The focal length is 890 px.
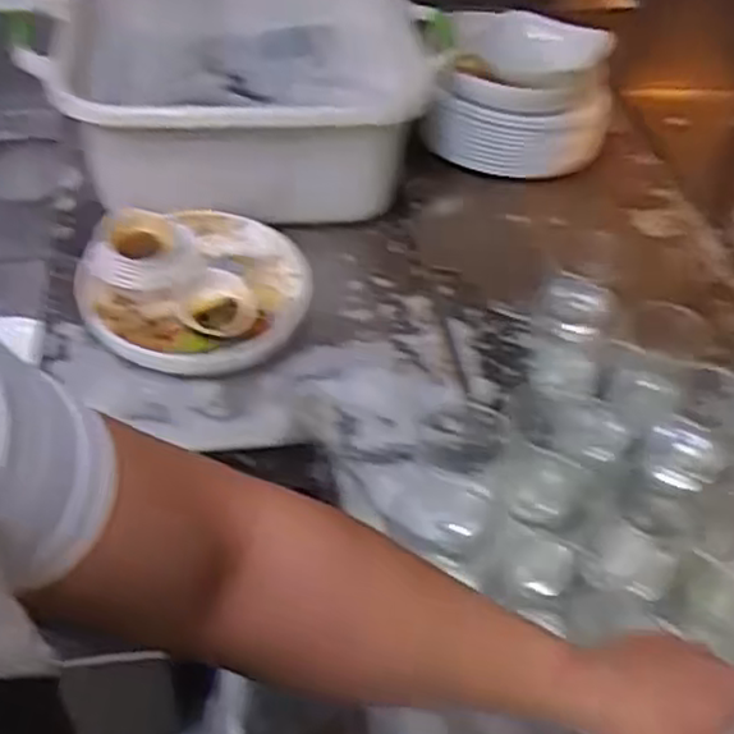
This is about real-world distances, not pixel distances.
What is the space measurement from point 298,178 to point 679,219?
0.482 metres

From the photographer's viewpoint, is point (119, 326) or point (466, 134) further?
point (466, 134)

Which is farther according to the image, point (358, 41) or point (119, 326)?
point (358, 41)

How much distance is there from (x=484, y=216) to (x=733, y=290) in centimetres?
29.4

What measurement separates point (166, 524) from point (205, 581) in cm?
3.3

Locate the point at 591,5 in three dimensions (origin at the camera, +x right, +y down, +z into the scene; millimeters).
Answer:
(308, -495, 1218)

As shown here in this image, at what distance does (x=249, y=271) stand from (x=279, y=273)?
0.107ft

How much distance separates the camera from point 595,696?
49.1 centimetres

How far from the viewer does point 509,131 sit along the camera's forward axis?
1.051 m

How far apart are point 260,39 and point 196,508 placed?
2.708ft

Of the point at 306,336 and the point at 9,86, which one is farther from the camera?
the point at 9,86

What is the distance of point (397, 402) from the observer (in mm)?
855

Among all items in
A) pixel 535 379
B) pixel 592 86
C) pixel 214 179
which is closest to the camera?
pixel 535 379

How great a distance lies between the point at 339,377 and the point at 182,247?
0.707 feet

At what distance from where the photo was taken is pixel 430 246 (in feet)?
3.396

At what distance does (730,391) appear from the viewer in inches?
34.09

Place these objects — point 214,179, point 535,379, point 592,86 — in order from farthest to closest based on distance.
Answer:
point 592,86 → point 214,179 → point 535,379

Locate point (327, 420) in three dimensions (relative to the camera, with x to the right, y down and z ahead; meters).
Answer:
(-0.037, 0.050, 0.847)

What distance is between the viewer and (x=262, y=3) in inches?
42.51

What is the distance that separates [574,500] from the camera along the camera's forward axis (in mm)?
738

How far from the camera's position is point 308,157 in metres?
0.930

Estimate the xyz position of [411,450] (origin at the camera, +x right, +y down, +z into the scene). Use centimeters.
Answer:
(4.0, 7.6, 81.2)

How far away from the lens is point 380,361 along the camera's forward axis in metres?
0.909
